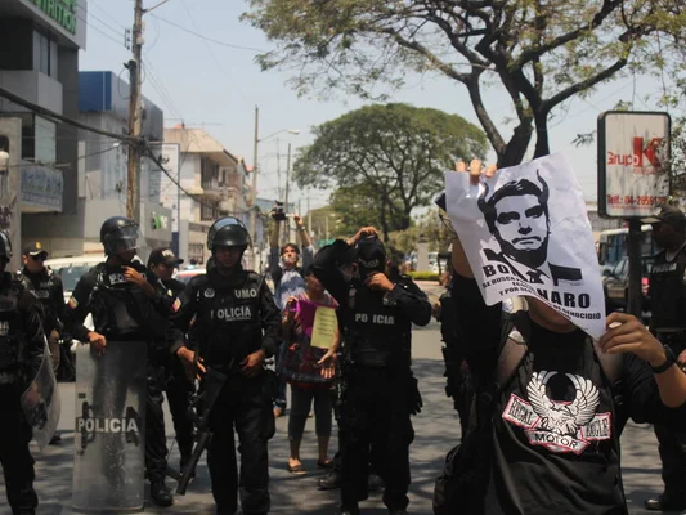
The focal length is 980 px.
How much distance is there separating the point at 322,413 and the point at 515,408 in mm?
4986

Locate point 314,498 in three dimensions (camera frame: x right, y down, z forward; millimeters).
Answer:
(-198, 1687, 6825)

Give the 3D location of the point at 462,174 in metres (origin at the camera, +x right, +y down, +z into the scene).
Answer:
(0.35, -0.24, 2.87)

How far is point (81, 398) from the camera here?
6438 millimetres

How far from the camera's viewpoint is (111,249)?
6631 millimetres

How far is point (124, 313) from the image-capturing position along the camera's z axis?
6.69 meters

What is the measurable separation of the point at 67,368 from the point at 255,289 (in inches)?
205

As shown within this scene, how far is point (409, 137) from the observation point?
178ft

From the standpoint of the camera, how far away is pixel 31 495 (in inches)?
228

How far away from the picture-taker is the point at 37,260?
33.4ft

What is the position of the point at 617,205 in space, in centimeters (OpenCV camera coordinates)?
(218, -41, 773)

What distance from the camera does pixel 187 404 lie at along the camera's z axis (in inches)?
288

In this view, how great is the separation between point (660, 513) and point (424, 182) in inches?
1977

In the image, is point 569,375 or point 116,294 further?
point 116,294

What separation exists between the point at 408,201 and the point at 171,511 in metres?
50.7

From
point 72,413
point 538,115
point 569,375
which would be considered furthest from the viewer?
point 538,115

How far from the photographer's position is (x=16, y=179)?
2375 centimetres

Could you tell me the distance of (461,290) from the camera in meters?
3.03

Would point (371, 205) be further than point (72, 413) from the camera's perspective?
Yes

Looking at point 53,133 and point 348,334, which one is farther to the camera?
point 53,133

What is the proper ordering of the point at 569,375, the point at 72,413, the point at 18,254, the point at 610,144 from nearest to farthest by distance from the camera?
1. the point at 569,375
2. the point at 610,144
3. the point at 72,413
4. the point at 18,254

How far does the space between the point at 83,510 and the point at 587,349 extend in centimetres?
443

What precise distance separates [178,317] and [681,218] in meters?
3.29
